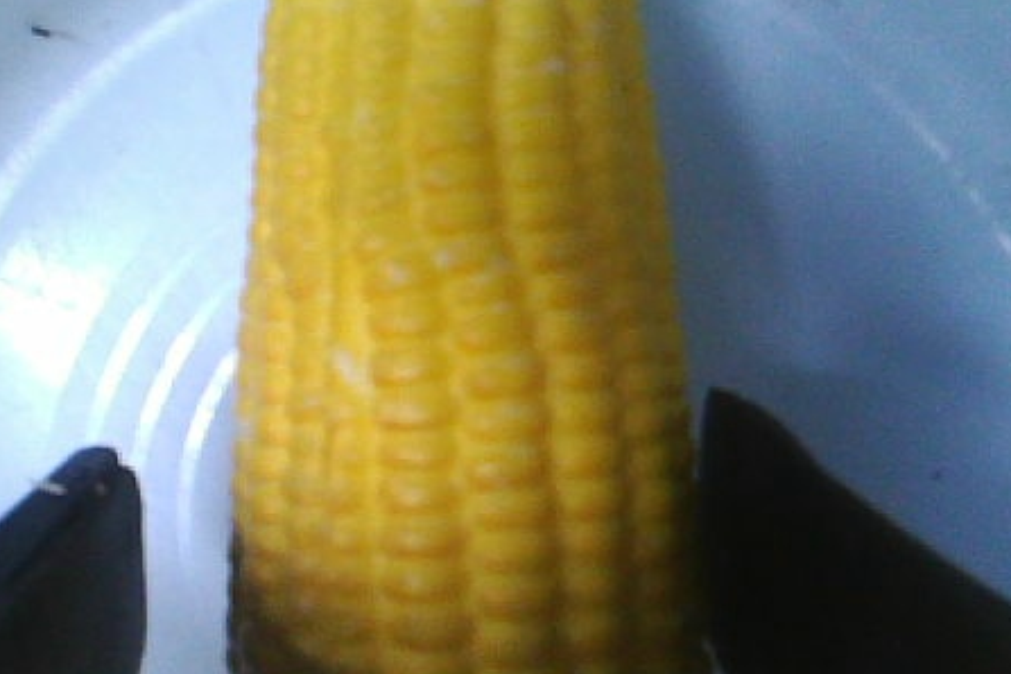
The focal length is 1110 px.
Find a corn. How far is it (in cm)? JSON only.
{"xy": [464, 605], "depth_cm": 9.7}
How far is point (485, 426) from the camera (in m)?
0.100
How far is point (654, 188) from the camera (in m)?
0.111
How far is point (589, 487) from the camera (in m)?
0.100
